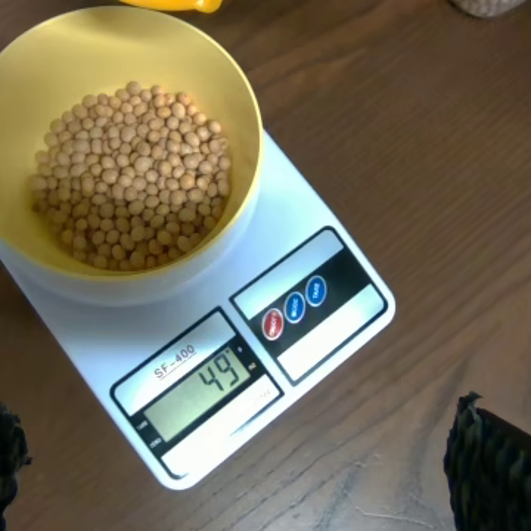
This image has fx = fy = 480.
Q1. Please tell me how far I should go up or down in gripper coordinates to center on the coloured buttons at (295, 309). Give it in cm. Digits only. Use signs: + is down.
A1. 5.6

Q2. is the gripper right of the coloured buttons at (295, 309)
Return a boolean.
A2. false

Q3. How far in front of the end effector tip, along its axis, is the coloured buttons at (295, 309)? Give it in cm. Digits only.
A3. 14.2

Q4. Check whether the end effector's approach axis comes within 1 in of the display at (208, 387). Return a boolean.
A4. false

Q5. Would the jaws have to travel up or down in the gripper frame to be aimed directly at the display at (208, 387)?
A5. down

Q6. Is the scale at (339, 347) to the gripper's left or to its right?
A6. right

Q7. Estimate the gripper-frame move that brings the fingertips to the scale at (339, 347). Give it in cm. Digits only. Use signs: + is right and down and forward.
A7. [5.2, 7.5, 13.4]

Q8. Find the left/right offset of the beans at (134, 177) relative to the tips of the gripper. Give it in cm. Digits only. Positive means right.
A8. -4.8

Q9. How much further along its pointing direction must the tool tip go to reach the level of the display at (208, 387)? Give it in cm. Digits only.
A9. 11.5

